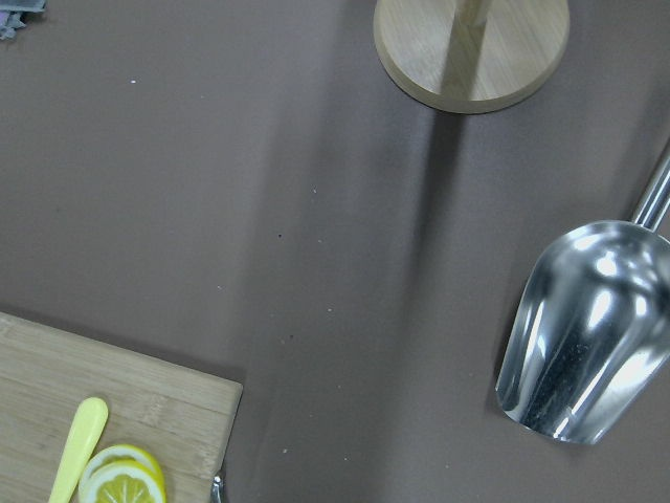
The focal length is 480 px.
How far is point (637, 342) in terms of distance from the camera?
30.6 cm

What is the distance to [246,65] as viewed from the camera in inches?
15.83

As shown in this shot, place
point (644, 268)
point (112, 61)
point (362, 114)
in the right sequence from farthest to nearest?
1. point (112, 61)
2. point (362, 114)
3. point (644, 268)

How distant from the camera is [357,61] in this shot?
1.292 feet

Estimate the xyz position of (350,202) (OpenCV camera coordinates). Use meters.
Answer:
(0.012, -0.036, 0.373)

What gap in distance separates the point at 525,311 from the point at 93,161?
35.6cm

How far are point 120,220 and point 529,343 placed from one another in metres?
0.320

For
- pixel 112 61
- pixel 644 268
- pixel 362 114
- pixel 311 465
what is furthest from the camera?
pixel 112 61

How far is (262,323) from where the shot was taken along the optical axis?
0.363 metres

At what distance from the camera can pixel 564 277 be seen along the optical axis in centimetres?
32.0

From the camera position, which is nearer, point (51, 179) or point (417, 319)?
point (417, 319)

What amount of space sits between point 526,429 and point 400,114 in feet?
0.817

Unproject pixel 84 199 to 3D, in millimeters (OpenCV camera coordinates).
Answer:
(-205, -41, 394)

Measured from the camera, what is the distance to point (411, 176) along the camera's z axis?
372mm

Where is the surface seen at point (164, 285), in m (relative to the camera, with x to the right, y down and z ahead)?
(-0.132, 0.028, 0.375)

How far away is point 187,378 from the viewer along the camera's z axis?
0.345m

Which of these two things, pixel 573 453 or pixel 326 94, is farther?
pixel 326 94

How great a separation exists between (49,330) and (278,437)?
0.190 m

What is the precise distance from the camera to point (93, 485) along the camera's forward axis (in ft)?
1.051

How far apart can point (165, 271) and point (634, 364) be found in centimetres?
33.6

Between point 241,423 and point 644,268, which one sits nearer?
point 644,268

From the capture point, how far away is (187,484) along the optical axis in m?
0.330

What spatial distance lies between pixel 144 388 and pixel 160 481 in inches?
2.50
